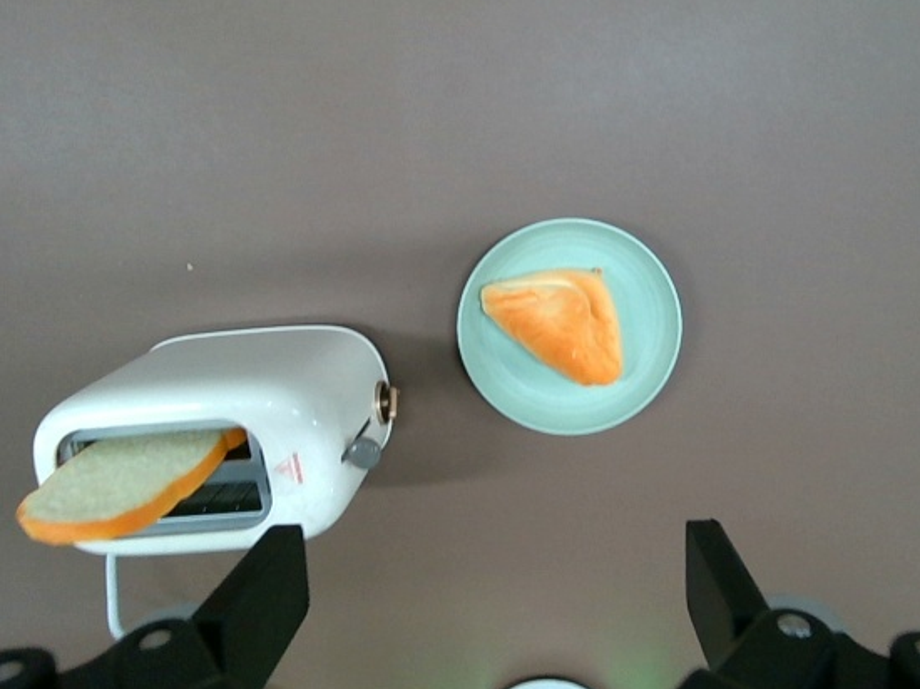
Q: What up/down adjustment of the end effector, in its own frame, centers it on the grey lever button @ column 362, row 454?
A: In gripper coordinates, the vertical correction needed to align with the grey lever button @ column 362, row 454 is 10.4 cm down.
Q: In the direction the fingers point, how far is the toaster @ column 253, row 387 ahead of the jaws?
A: The forward distance from the fingertips along the gripper's pointing direction to the toaster @ column 253, row 387 is 29.7 cm.
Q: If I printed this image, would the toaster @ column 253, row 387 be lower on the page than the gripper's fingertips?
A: No.
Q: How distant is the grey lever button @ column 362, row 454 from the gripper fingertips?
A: The Euclidean distance from the gripper fingertips to the grey lever button @ column 362, row 454 is 34.9 cm.
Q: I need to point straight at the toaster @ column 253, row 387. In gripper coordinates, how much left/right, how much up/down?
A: The sideways and vertical offset from the gripper's axis to the toaster @ column 253, row 387 is 19.8 cm to the left and 5.0 cm down.
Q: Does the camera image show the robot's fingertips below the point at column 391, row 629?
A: No.
